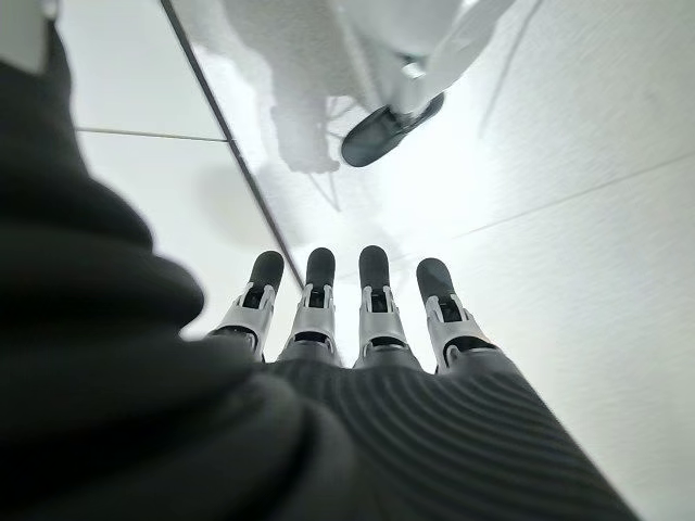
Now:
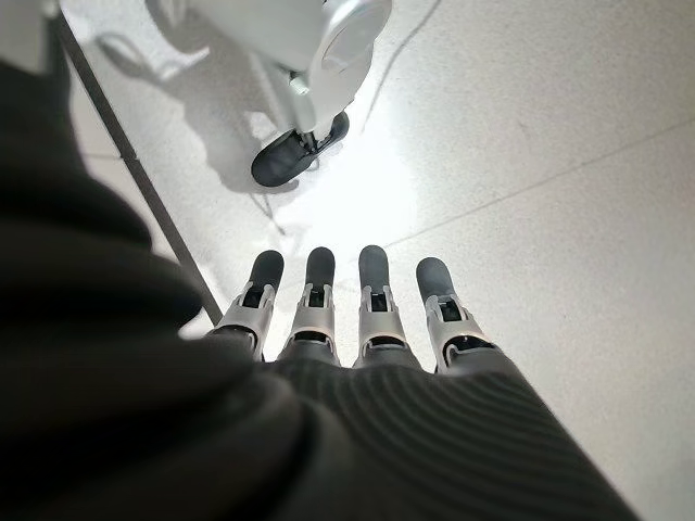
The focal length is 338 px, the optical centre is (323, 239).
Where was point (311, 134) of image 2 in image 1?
[409, 114]
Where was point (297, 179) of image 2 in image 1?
[382, 158]
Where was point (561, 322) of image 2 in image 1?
[681, 320]
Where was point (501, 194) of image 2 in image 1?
[620, 174]
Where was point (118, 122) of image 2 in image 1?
[219, 106]
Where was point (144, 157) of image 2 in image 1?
[240, 139]
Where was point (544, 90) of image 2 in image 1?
[681, 53]
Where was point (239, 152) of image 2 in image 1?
[328, 132]
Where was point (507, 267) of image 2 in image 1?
[621, 256]
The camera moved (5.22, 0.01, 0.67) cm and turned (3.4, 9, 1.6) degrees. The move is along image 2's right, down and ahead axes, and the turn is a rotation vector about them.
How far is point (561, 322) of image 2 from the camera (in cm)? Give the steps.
Same point in image 1: (681, 320)
Lens distortion: too large to triangulate
Estimated depth ~ 61.6 cm
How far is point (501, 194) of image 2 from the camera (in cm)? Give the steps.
Same point in image 1: (620, 174)
Lens distortion: too large to triangulate
Estimated depth ~ 58.3 cm
